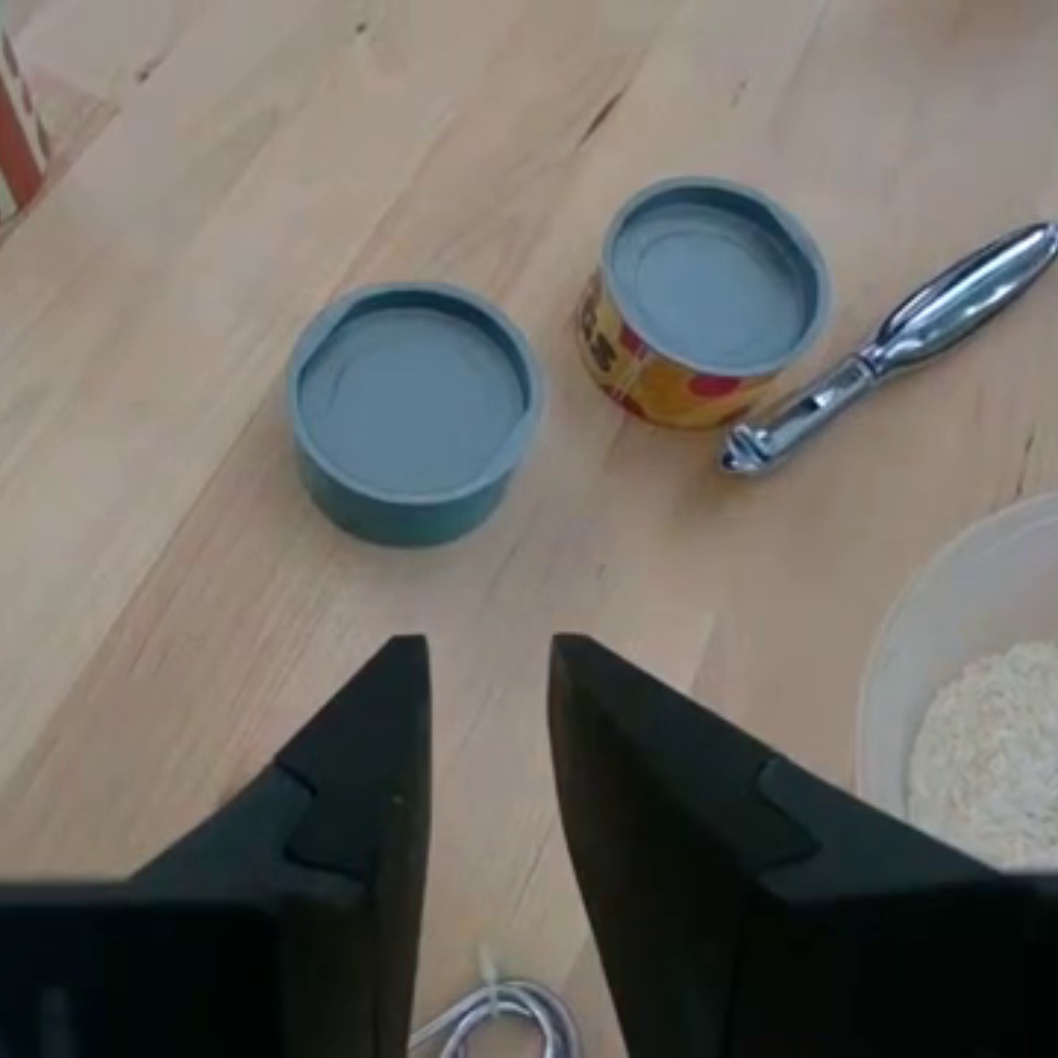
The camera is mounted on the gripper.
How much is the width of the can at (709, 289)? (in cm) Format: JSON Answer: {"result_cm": 5.9}
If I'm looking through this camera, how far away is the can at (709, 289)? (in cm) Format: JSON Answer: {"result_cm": 26.3}
